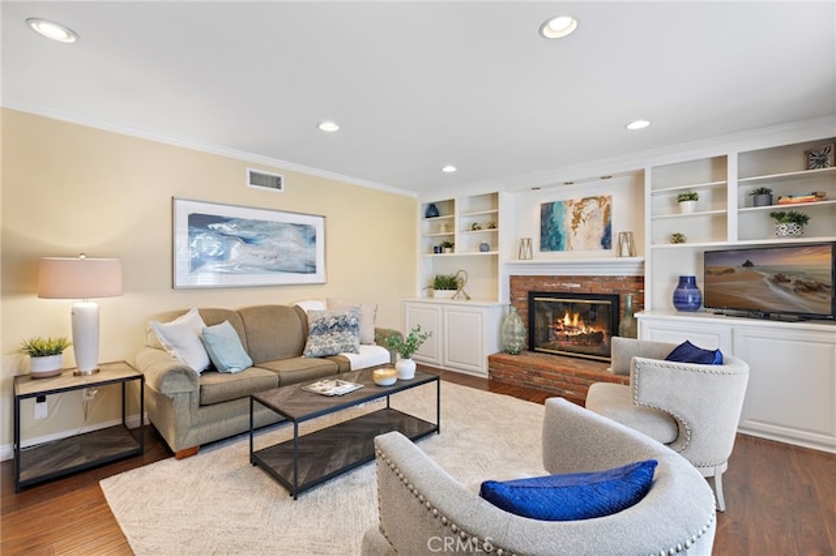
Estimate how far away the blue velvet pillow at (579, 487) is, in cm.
83.7
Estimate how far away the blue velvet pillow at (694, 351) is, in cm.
224.5
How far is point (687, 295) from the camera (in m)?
3.60
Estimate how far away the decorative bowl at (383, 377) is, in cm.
276.2
